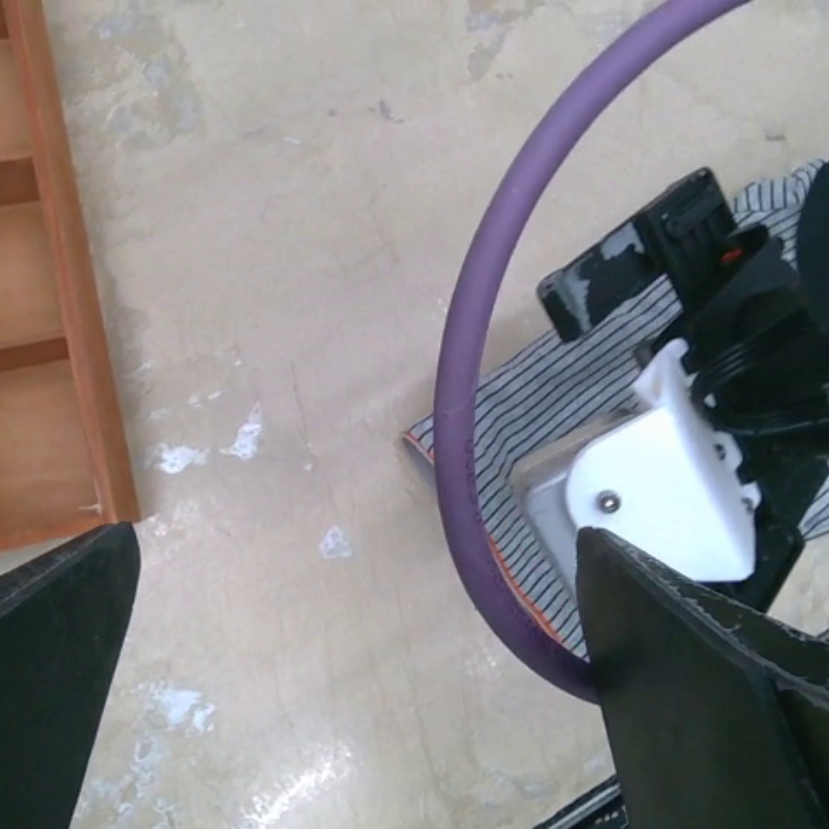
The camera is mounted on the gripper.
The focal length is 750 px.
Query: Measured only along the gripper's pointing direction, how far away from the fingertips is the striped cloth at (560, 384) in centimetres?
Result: ~19.9 centimeters.
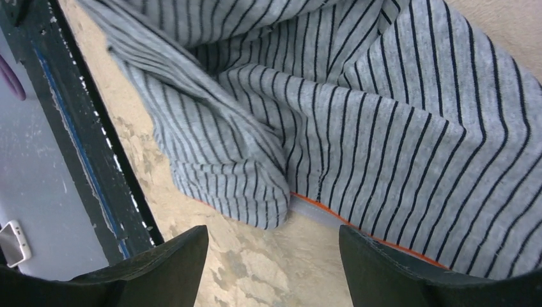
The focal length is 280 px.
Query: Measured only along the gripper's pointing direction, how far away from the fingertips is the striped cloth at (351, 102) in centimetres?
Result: ~2.6 centimeters.
